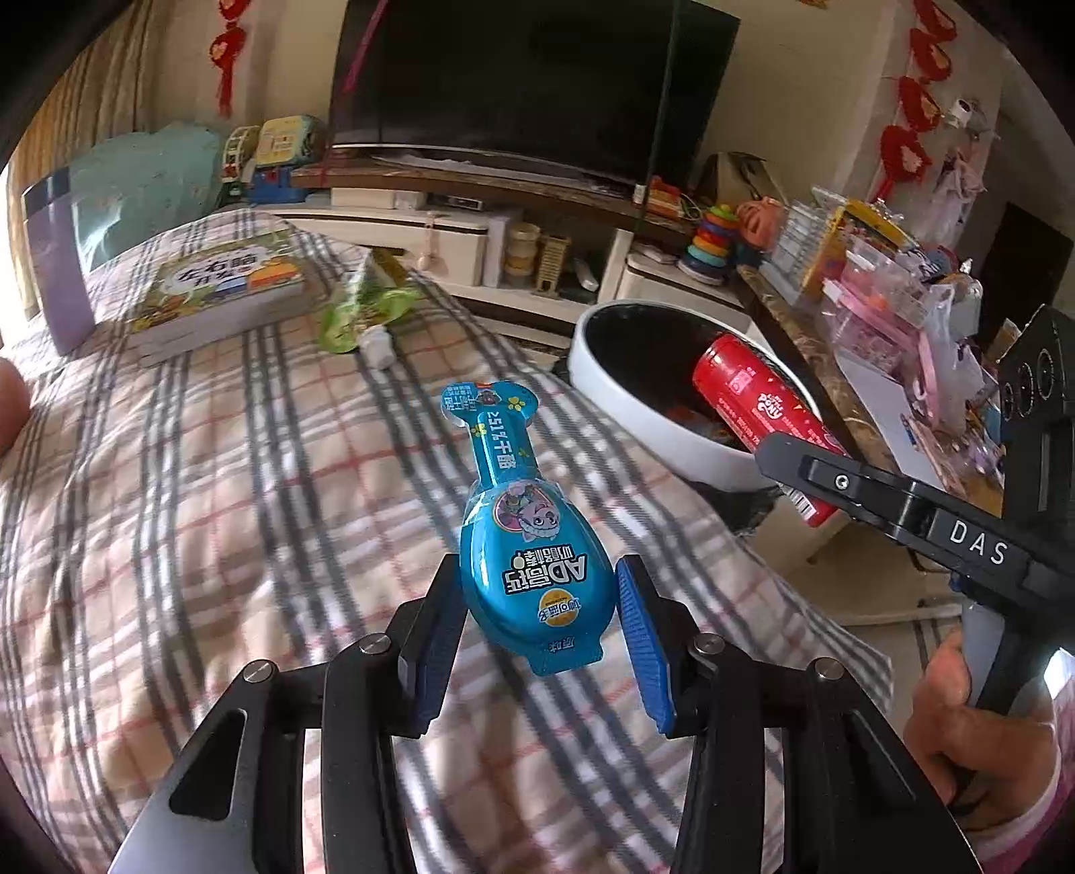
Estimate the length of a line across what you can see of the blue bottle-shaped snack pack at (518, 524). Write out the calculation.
Real size ≈ 3.4 cm
Opposite edges: (460, 545), (572, 505)
Apparent size = √((572 − 460)² + (545 − 505)²) = 119 px
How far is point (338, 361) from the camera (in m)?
0.236
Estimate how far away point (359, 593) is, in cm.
14.8
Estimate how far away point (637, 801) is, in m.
0.114
